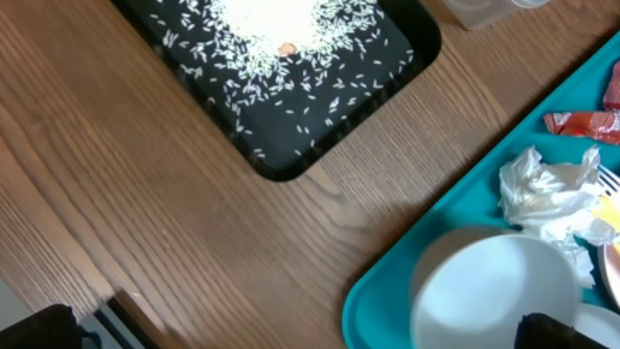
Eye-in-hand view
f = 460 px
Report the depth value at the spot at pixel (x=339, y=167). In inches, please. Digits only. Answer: 15.7
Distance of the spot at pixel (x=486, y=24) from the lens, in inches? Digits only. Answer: 16.2
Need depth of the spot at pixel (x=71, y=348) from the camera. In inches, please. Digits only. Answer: 3.6
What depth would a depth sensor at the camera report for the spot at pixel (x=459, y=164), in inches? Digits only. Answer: 16.2
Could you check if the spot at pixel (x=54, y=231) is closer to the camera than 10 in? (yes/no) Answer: No
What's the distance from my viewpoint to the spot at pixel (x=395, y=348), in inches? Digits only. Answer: 15.9
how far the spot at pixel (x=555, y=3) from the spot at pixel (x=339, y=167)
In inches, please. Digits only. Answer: 9.8
